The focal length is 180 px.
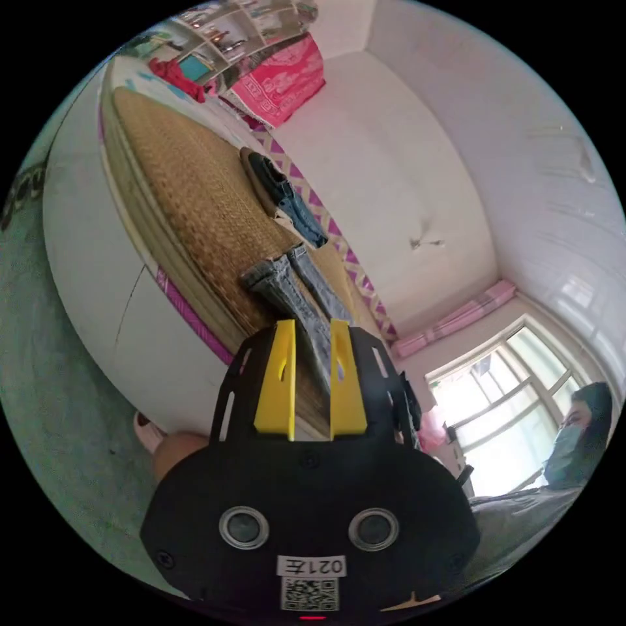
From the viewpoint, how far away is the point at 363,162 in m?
2.460

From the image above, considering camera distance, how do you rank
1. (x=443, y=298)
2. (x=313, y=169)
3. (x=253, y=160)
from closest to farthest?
(x=253, y=160), (x=313, y=169), (x=443, y=298)

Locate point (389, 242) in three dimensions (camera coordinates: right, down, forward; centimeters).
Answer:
(145.1, -148.0, 321.4)

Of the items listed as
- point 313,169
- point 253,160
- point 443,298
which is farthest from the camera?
point 443,298

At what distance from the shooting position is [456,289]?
349.1cm

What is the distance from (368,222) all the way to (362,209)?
0.898 feet

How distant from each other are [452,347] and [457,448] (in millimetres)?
2059

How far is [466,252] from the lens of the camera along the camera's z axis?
3.035 meters

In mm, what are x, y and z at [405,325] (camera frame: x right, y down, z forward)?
(2185, 160, 4086)

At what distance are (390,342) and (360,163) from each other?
152.55 inches

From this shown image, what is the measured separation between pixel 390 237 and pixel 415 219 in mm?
634

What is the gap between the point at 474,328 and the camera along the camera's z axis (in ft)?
10.218

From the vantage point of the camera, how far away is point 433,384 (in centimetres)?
307.2

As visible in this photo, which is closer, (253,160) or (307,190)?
(253,160)

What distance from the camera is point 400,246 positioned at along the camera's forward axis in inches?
127.18

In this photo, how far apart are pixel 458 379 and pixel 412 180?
3.889 m

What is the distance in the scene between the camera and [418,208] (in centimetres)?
278.0

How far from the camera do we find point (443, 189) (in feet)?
8.037

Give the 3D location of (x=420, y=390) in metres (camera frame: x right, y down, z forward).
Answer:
(2.065, 1.388, 3.067)

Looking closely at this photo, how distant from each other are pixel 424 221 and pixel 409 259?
2.755 ft

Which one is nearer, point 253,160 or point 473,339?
point 253,160

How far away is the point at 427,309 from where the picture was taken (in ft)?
12.530
